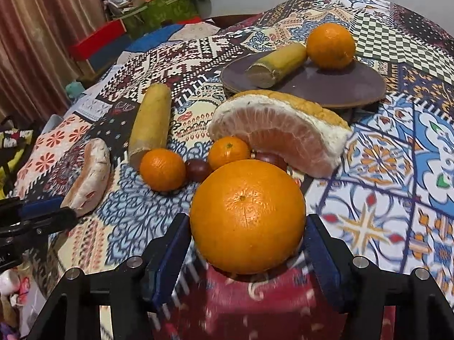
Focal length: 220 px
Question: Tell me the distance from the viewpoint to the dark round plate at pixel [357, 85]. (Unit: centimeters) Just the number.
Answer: 22.0

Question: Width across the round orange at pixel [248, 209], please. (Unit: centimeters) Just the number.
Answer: 5.9

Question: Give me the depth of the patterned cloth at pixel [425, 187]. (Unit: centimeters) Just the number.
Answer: 13.2

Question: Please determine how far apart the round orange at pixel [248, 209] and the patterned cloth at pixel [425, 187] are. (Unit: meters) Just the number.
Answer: 0.143

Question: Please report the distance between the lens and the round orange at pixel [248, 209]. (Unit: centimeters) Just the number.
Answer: 10.0

